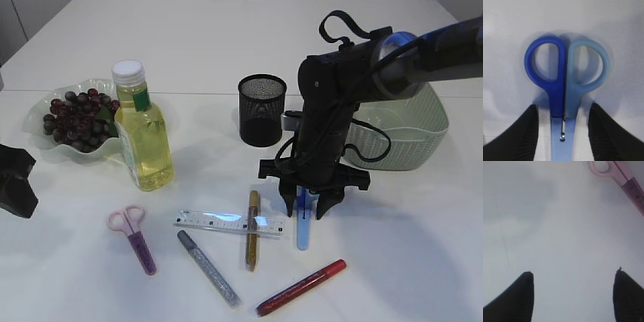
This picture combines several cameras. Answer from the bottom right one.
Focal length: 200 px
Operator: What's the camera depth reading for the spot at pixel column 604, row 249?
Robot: Approx. 261 millimetres
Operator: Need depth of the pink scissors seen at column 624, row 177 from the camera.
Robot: Approx. 240 millimetres
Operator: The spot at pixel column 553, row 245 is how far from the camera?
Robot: Approx. 256 millimetres
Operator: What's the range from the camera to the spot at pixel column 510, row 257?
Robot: Approx. 255 millimetres
